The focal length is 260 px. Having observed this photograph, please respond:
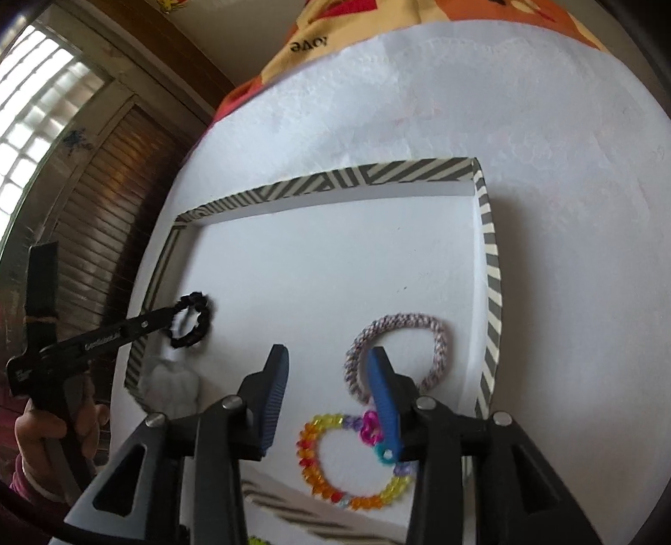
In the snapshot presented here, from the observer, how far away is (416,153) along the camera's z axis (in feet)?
0.642

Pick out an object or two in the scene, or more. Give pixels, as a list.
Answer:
- rainbow bead bracelet [354,460]
- pink woven band [397,357]

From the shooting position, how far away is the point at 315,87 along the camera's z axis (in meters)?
0.243

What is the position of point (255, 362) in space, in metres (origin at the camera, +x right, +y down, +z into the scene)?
(-0.061, 0.068, 0.186)

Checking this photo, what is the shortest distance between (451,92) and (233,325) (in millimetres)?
284

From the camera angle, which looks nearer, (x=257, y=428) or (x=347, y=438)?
(x=257, y=428)

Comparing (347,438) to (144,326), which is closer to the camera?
(347,438)

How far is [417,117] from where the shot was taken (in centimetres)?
19.3

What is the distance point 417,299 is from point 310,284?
0.079m

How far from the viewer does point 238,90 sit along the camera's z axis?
1.038 ft

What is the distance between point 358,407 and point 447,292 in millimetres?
86

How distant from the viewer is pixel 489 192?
0.520 ft

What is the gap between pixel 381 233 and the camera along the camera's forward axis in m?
0.183

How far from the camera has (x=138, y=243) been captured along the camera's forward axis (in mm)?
444

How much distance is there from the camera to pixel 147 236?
0.462m

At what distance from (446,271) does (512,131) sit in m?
0.141

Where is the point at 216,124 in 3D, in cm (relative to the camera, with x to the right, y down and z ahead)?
(-17.7, -22.7, 32.4)
